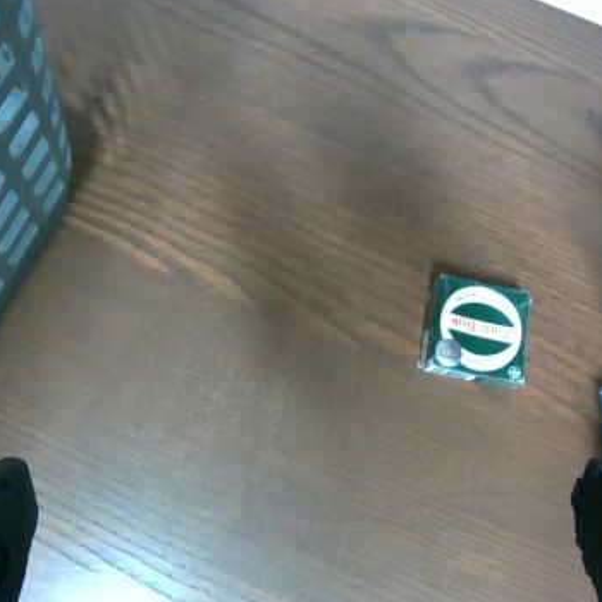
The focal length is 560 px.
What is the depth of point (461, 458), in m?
0.366
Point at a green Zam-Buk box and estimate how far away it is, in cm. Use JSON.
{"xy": [477, 312], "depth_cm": 36.7}
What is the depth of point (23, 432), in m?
0.340
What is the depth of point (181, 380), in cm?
35.9
